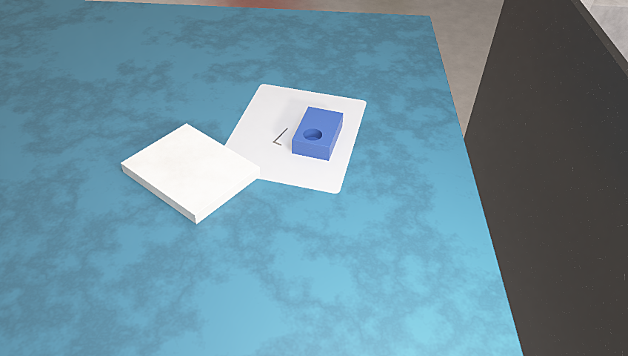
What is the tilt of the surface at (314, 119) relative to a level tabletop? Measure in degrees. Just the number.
0
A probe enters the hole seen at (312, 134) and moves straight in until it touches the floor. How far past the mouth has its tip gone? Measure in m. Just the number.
0.022
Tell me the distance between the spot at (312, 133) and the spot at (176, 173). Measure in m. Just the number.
0.281
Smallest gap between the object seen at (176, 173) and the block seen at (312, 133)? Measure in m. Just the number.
0.090
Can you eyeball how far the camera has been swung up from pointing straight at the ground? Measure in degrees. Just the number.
47
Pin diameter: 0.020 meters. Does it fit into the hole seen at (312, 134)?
Yes.
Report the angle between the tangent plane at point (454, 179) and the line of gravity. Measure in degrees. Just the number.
90
